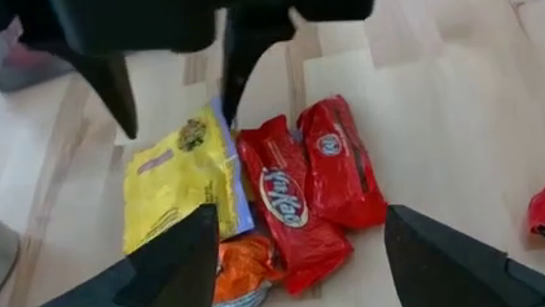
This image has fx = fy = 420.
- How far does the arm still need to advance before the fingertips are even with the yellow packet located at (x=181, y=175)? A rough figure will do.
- 10cm
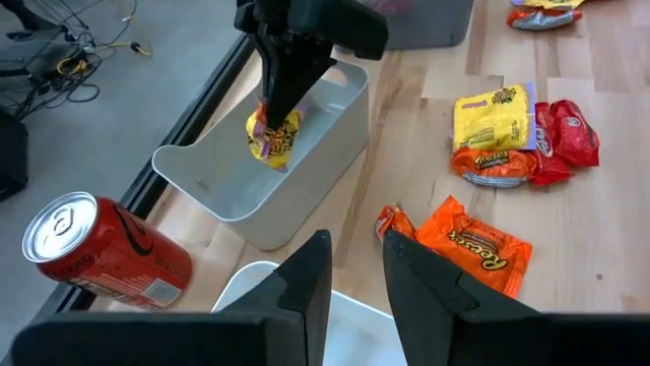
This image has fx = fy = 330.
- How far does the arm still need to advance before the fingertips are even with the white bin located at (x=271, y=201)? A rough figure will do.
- 14cm
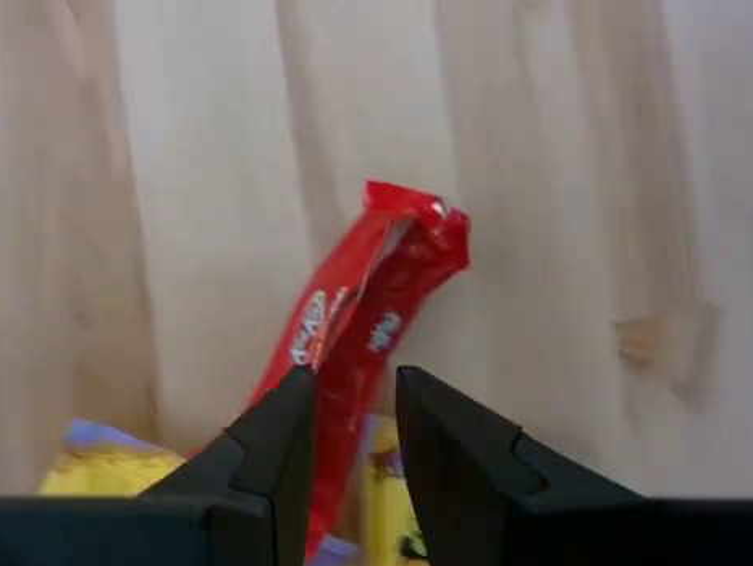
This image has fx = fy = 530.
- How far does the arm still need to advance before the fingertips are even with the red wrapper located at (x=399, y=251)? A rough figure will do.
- 2cm
